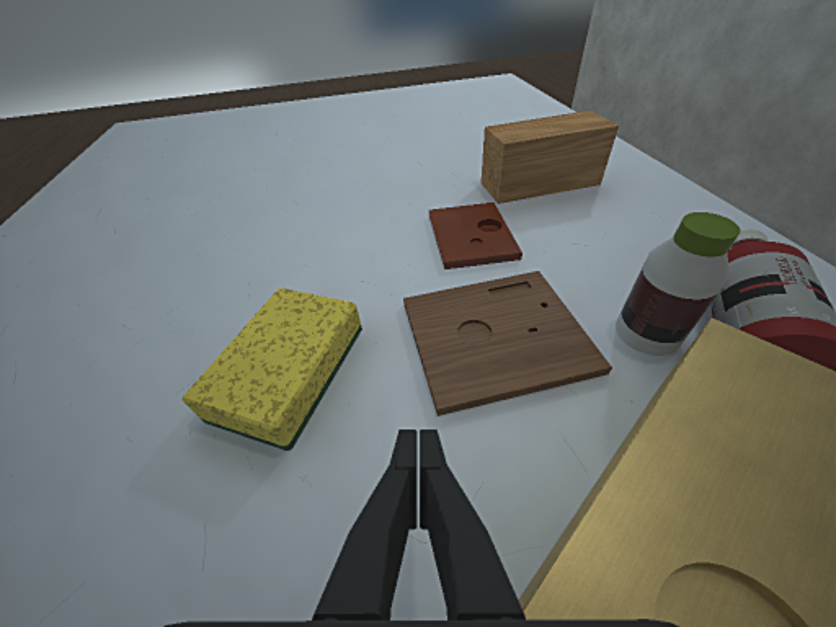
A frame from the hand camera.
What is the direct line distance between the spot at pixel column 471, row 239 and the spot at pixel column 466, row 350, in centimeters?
15
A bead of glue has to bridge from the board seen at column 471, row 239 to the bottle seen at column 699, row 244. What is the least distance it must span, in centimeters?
11
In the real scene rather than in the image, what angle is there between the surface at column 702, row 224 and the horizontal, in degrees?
0
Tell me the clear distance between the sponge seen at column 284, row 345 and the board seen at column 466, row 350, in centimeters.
4
